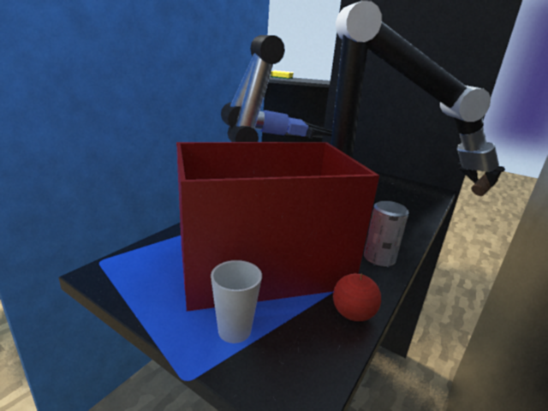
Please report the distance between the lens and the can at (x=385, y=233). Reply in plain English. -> About 26.0 inches.
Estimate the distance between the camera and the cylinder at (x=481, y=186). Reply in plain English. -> 35.2 inches, roughly.
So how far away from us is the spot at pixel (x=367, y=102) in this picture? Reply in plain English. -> 47.8 inches from the camera.
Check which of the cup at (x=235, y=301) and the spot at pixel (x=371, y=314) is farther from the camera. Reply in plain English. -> I think the spot at pixel (x=371, y=314).
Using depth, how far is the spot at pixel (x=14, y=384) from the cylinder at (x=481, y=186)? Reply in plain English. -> Straight line: 65.6 inches.
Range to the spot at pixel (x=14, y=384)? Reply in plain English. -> I'd say 48.3 inches.
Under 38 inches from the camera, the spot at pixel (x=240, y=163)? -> yes
